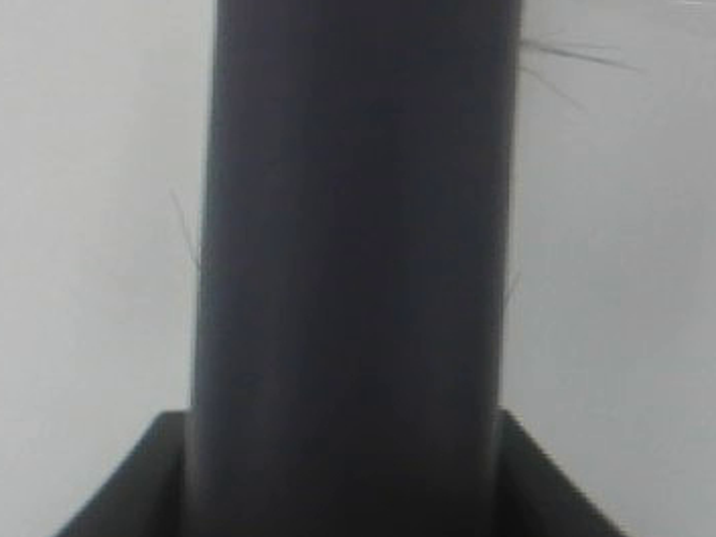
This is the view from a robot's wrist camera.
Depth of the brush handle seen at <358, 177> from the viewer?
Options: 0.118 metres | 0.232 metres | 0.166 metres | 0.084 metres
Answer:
0.084 metres
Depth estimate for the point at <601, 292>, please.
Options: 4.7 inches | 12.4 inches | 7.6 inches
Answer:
12.4 inches
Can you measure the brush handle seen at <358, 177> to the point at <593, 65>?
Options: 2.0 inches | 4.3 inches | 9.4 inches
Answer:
9.4 inches
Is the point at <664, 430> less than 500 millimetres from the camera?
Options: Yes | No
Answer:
Yes
